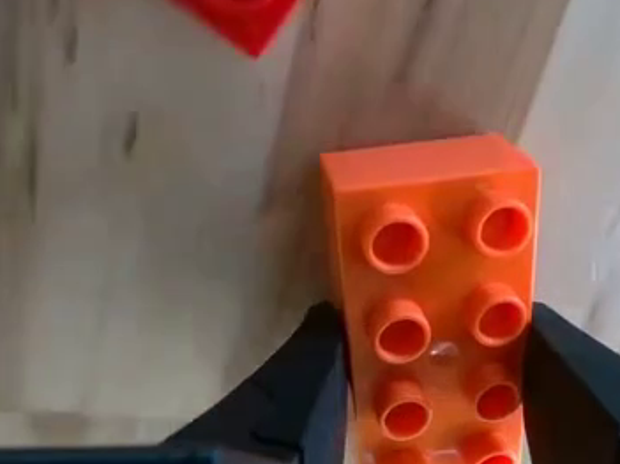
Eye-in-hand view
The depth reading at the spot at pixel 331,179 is 8.7 cm.
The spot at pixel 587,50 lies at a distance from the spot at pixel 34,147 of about 9.3 cm.
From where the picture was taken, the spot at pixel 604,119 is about 10.2 cm away.
